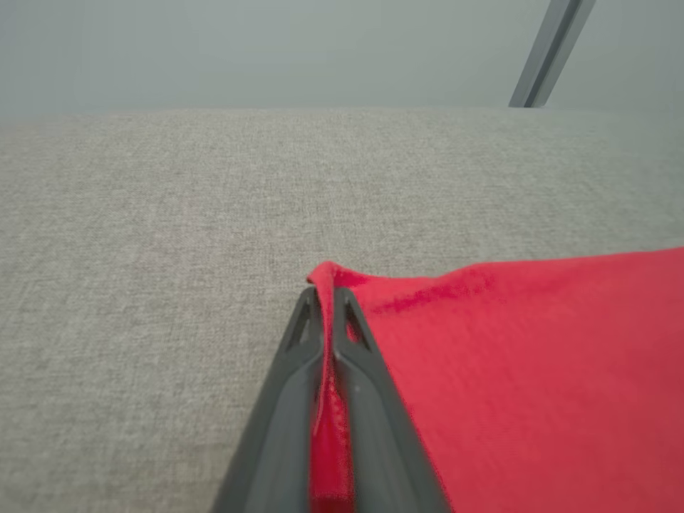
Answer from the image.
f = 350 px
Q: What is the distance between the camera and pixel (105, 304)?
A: 11.0 cm
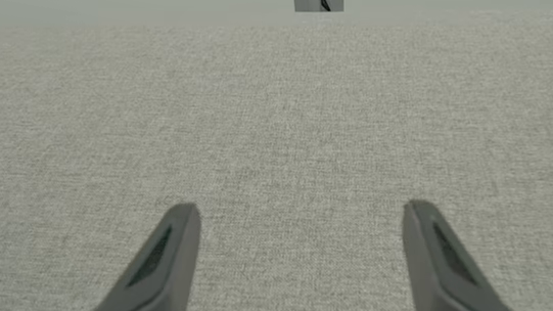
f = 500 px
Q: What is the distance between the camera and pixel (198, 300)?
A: 17.2 cm
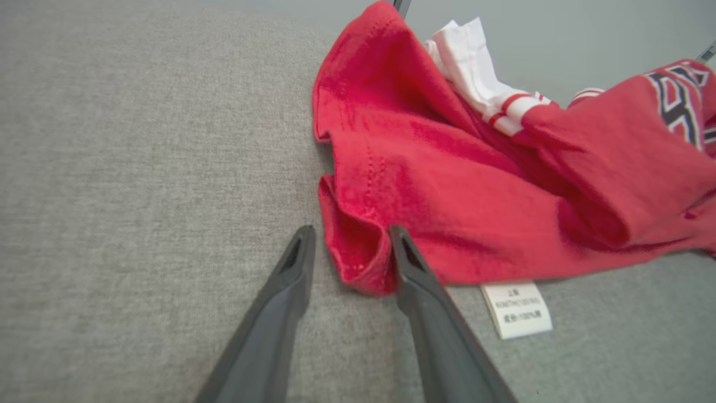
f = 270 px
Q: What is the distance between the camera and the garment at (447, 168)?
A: 12.5 cm
